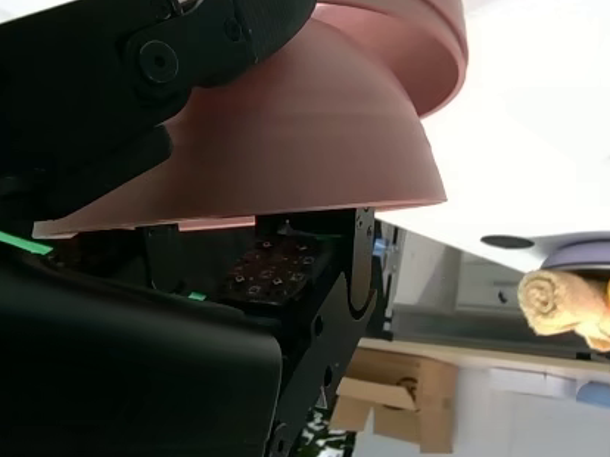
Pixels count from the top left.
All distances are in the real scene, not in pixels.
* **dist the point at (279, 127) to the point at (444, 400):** 208.9 cm
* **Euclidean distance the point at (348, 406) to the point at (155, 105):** 226.7 cm
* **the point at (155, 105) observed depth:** 9.6 cm
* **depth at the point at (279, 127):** 13.4 cm
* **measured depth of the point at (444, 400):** 206.9 cm
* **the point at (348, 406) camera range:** 224.8 cm
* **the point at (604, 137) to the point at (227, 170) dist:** 34.3 cm
